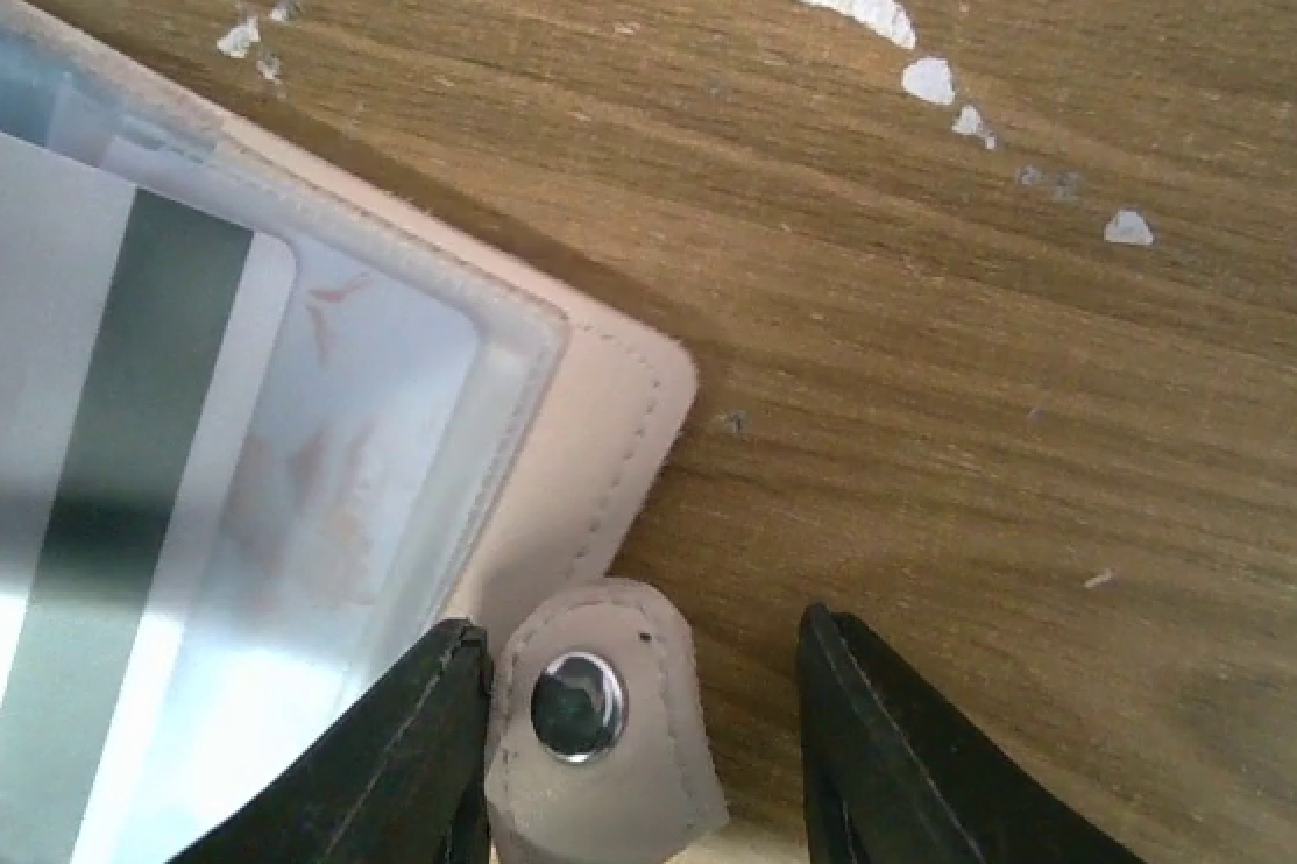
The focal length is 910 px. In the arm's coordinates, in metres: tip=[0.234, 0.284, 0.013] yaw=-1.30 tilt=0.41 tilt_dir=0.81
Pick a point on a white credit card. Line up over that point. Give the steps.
White credit card: at (89, 324)
Spot straight below the gripper: (648, 670)
Error right in the image ≈ -0.059 m
Error up in the image ≈ 0.037 m
Image right, in the arm's axes = (cos(yaw), sin(yaw)) = (cos(-1.30), sin(-1.30)) = (0.267, -0.964)
Image up, in the arm's axes = (-sin(yaw), cos(yaw)) = (0.964, 0.267)
Move = error right × image right + error up × image up = -0.059 × (0.267, -0.964) + 0.037 × (0.964, 0.267) = (0.020, 0.067) m
Target = tip + move = (0.234, 0.284) + (0.020, 0.067) = (0.254, 0.351) m
Distance to move = √(0.020² + 0.067²) = 0.070 m
Lined up already (within 0.02 m)? 0.070 ≥ 0.02, so no
